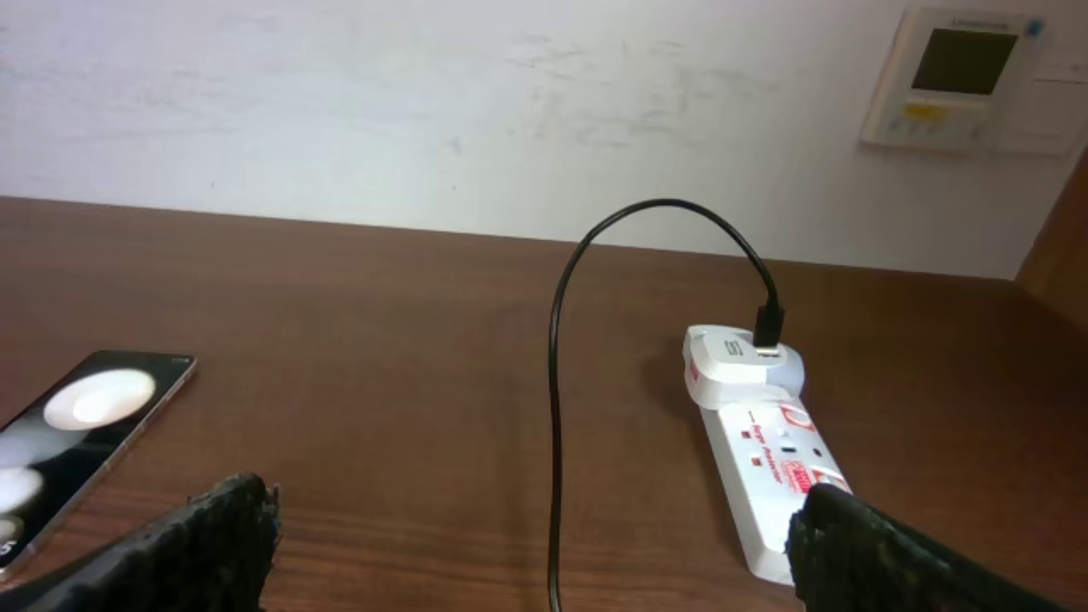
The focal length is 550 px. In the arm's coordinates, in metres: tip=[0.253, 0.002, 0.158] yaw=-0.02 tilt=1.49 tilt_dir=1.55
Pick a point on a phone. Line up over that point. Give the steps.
Phone: pixel (77, 425)
Spot straight below the gripper: below the picture
Offset right in the picture ≈ -0.262 m
Offset up in the picture ≈ 0.175 m
Picture right, in the arm's axes = (cos(yaw), sin(yaw)) = (cos(-0.02), sin(-0.02)) = (1.000, -0.020)
Picture up, in the arm's axes = (-sin(yaw), cos(yaw)) = (0.020, 1.000)
Move = offset right × picture right + offset up × picture up = -0.262 × (1.000, -0.020) + 0.175 × (0.020, 1.000) = (-0.259, 0.180) m
Goal = tip + move = (0.253, 0.002) + (-0.259, 0.180) = (-0.006, 0.182) m
Length of the move = √((-0.259)² + 0.180²) = 0.315 m
Lined up to begin with (within 0.02 m)? 0.315 ≥ 0.02, so no
